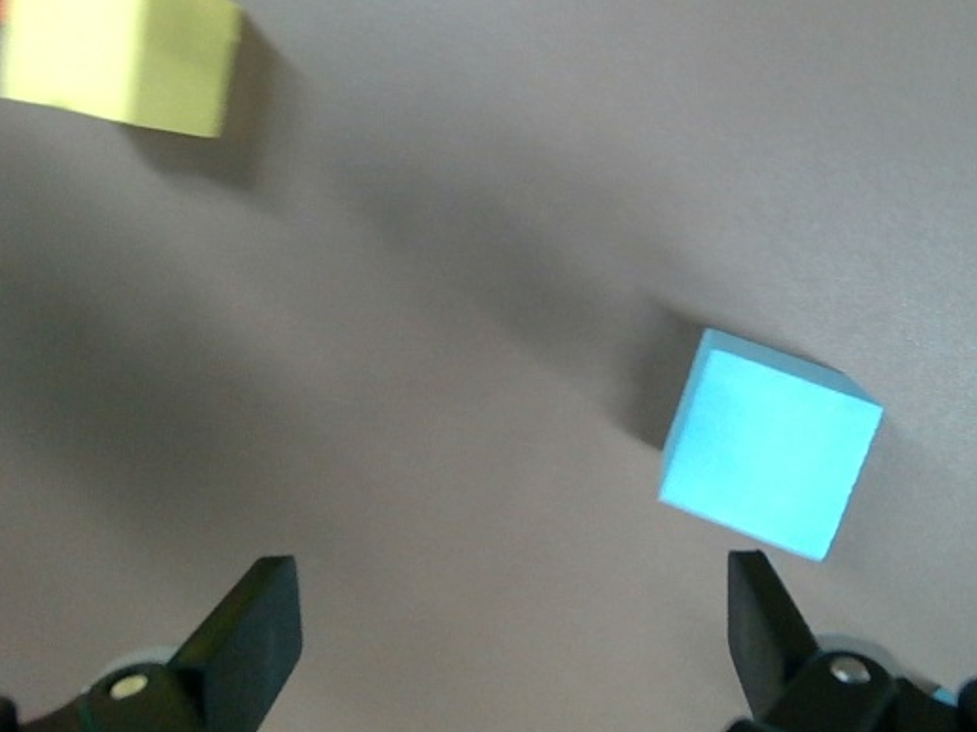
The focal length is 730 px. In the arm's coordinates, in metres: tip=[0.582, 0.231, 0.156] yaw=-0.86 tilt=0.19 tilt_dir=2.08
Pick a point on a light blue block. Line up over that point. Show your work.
Light blue block: pixel (770, 438)
Going straight down, the gripper lands at: (602, 404)
Gap right in the image ≈ 0.066 m
Gap up in the image ≈ 0.003 m
Image right, in the arm's axes = (cos(yaw), sin(yaw)) = (cos(-0.86), sin(-0.86)) = (0.652, -0.758)
Image up, in the arm's axes = (-sin(yaw), cos(yaw)) = (0.758, 0.652)
Move = gap right × image right + gap up × image up = 0.066 × (0.652, -0.758) + 0.003 × (0.758, 0.652) = (0.045, -0.048) m
Target = tip + move = (0.582, 0.231) + (0.045, -0.048) = (0.627, 0.183) m
Distance to move = √(0.045² + (-0.048)²) = 0.066 m
Lined up before moving (within 0.02 m)? 0.066 ≥ 0.02, so no
